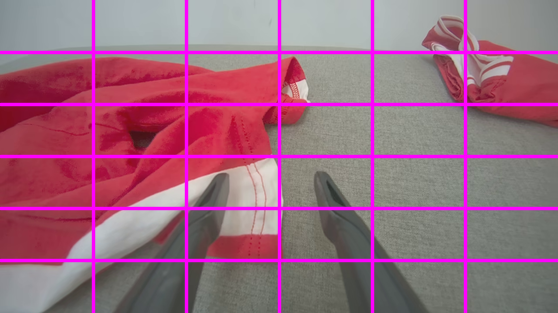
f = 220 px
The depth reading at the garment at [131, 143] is 14.7 centimetres.
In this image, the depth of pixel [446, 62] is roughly 26.0 centimetres.
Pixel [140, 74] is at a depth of 20.1 centimetres.
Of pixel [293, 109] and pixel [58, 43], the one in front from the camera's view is pixel [293, 109].
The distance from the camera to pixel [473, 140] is 17.5 centimetres.
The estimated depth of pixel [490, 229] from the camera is 12.6 centimetres.
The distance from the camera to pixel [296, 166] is 15.9 centimetres.
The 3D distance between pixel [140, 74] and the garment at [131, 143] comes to 9.7 centimetres.
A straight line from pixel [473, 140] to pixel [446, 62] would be 14.7 centimetres long.
